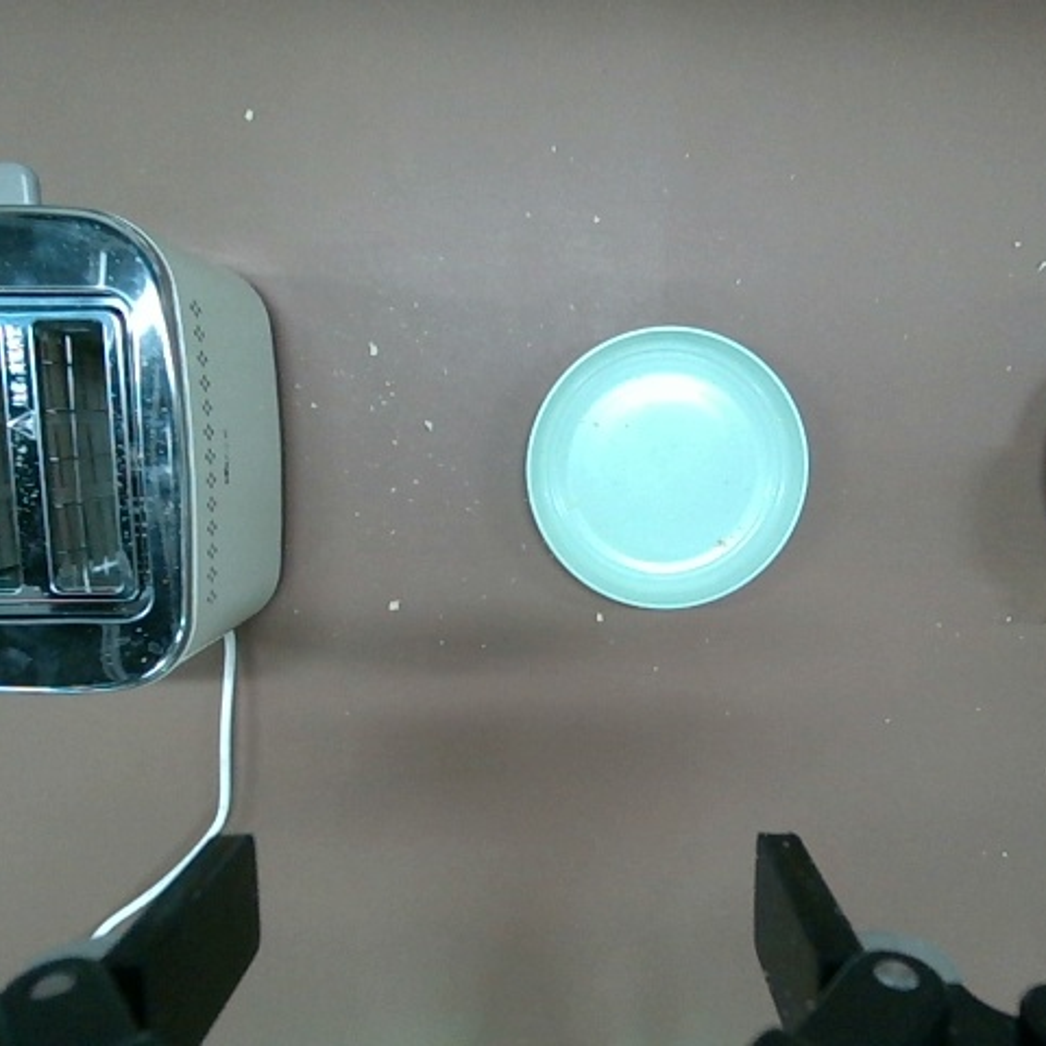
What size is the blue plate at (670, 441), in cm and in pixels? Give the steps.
Actual size: about 19.9 cm
Edges: (667, 327), (667, 609)
Size in pixels = 609 - 327 = 282 px
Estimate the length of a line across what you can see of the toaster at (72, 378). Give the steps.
Actual size: about 24.2 cm
Edges: (59, 208), (96, 690)
Size in pixels = sqrt((96 - 59)^2 + (690 - 208)^2) = 483 px
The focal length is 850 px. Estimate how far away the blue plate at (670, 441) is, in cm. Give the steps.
Depth = focal length * actual size / size in pixels = 850 * 19.9 / 282 = 60.0 cm
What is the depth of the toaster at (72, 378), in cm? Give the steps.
Depth = focal length * actual size / size in pixels = 850 * 24.2 / 483 = 42.6 cm
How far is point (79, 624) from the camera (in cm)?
43.3
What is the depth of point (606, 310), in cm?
59.9
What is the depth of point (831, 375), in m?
0.61
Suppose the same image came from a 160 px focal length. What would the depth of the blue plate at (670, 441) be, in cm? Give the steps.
Depth = focal length * actual size / size in pixels = 160 * 19.9 / 282 = 11.3 cm
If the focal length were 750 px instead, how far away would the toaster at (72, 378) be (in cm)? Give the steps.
Depth = focal length * actual size / size in pixels = 750 * 24.2 / 483 = 37.6 cm
